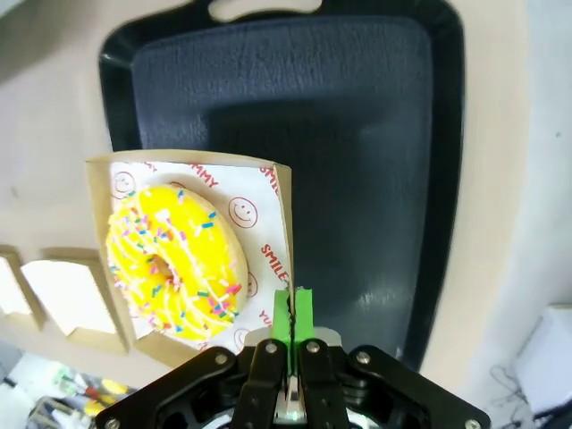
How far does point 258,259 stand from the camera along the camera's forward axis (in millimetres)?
159

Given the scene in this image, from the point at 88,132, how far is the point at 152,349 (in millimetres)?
214

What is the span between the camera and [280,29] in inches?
8.48

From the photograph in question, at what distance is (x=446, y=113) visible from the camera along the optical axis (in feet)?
0.708

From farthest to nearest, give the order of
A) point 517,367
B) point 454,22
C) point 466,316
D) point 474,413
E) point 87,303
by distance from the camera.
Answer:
point 517,367 → point 87,303 → point 466,316 → point 454,22 → point 474,413

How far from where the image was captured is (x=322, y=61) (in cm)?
22.2

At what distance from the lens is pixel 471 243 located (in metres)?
0.274

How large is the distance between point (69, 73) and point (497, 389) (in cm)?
230.9

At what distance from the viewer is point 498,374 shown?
147.9 centimetres

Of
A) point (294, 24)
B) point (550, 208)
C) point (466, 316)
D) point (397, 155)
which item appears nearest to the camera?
point (294, 24)

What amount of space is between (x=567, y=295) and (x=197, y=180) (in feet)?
6.072

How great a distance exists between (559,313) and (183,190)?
5.969 ft

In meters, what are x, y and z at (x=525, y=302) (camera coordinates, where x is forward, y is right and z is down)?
(1.245, 1.133, 0.389)

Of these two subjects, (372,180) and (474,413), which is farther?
(372,180)

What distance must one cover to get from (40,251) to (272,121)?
358 millimetres

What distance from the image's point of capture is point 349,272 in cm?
29.4

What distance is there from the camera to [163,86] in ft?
0.795

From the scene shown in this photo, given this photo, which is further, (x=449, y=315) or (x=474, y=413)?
(x=449, y=315)

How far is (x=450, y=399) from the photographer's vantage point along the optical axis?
0.072 metres

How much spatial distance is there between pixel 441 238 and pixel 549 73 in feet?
3.287

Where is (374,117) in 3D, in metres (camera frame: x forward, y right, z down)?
(0.235, 0.064, -0.080)

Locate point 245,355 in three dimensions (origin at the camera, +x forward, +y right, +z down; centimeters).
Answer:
(10.2, -1.5, 4.5)

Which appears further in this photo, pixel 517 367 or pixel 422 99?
pixel 517 367
